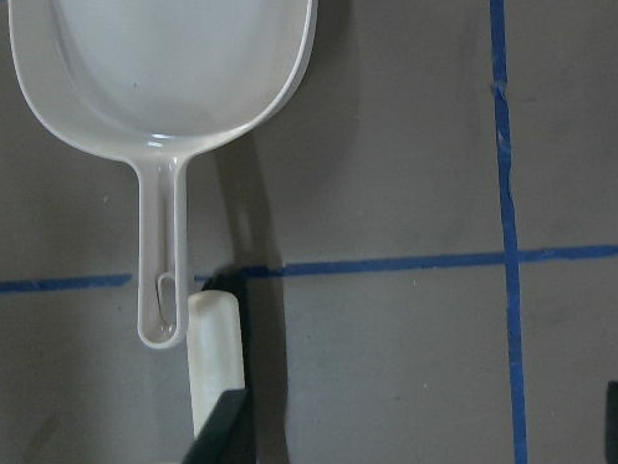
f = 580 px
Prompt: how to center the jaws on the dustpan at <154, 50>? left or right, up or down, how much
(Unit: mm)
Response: left by 192 / up by 134

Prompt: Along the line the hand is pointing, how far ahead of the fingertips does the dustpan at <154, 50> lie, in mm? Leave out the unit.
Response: 310

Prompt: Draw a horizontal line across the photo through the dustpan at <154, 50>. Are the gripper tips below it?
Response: yes

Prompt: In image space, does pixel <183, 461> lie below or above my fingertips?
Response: below

